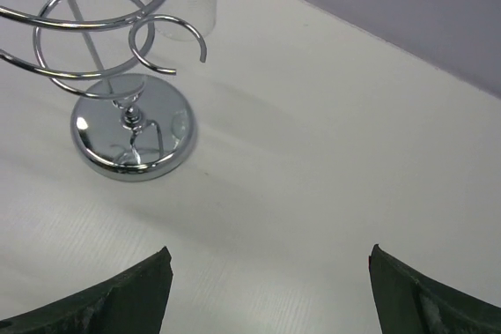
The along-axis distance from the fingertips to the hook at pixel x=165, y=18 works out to 160 millimeters.
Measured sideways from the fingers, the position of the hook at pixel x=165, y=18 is 70 millimeters to the left.
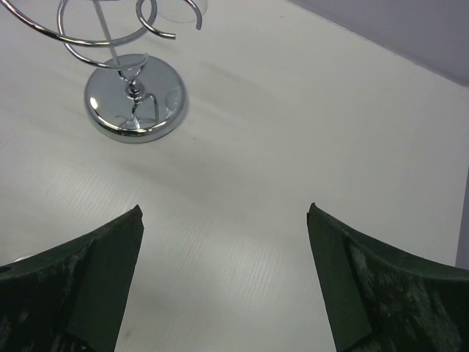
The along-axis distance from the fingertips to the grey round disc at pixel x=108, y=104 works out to 260 millimeters.
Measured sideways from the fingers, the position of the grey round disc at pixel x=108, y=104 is 174 millimeters to the left.
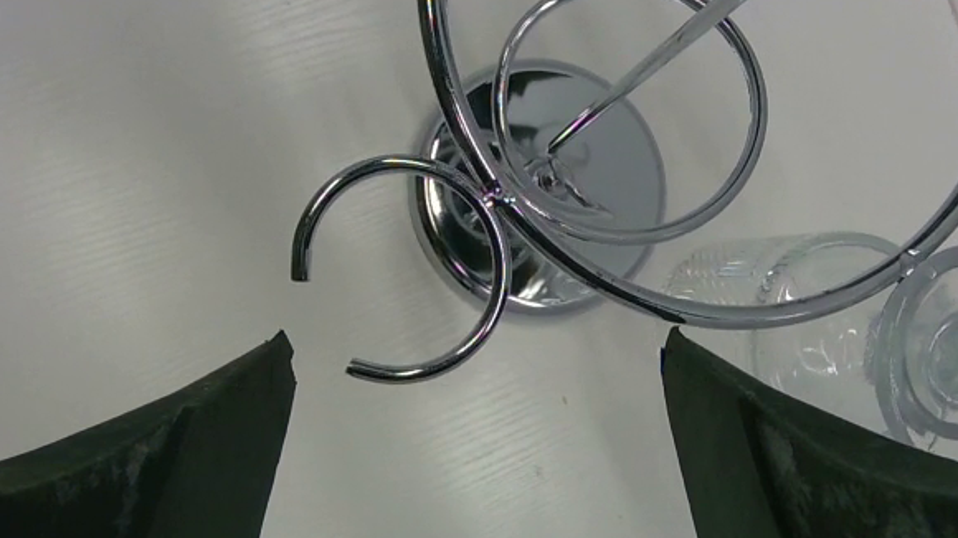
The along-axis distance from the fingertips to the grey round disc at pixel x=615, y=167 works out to 197 millimeters.
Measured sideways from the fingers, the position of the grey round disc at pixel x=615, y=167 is 70 millimeters to the right.
